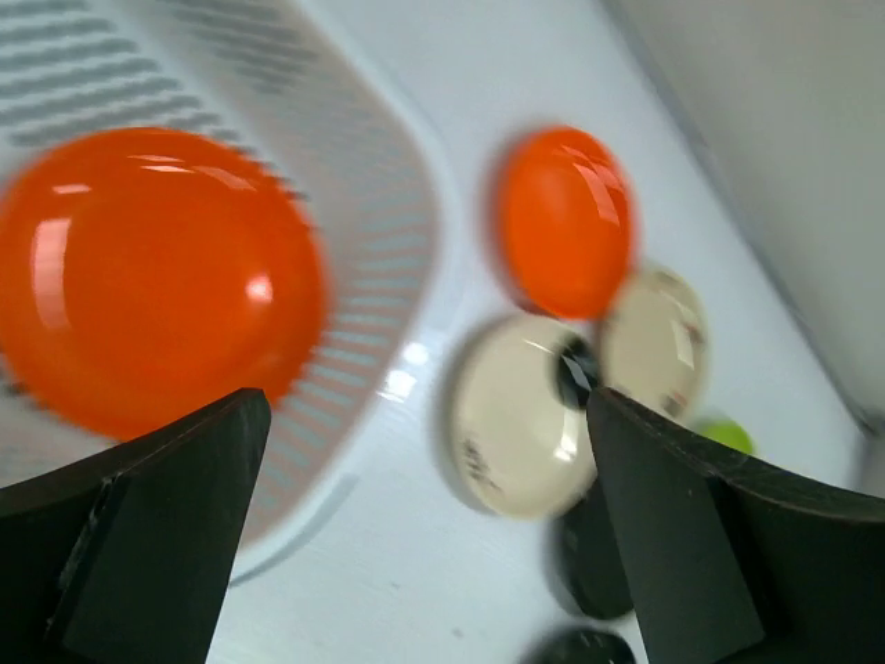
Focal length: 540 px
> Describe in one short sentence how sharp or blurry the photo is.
The photo is rather blurry and soft overall.
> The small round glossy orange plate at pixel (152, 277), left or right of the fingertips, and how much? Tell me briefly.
Should be 0.140 m to the left.
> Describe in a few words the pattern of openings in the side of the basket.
Rows of narrow parallel slots
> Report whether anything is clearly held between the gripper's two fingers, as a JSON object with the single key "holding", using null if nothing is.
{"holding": null}
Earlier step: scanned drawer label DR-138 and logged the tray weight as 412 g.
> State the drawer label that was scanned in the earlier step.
DR-138
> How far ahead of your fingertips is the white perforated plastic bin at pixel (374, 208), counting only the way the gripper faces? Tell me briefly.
0.156 m more.
